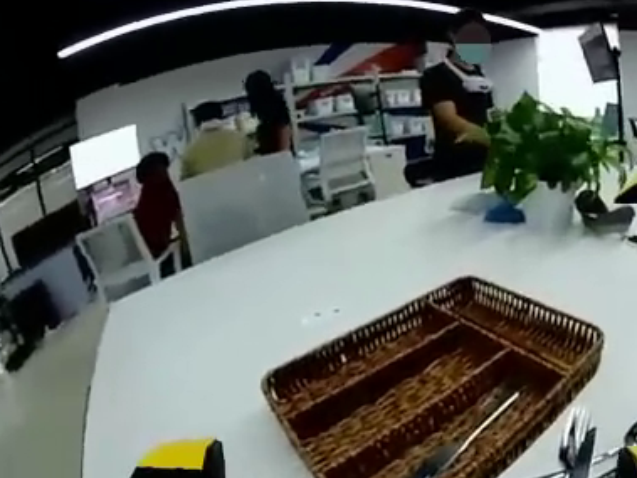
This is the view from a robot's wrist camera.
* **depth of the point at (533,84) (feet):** 16.0
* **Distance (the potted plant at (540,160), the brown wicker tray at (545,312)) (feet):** 1.4
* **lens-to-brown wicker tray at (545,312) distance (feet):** 1.3
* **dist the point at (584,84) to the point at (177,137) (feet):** 19.9
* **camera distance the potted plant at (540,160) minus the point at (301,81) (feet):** -14.3
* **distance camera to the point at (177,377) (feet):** 1.7
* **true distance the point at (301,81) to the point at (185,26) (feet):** 6.6
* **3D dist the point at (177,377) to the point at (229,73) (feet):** 16.7
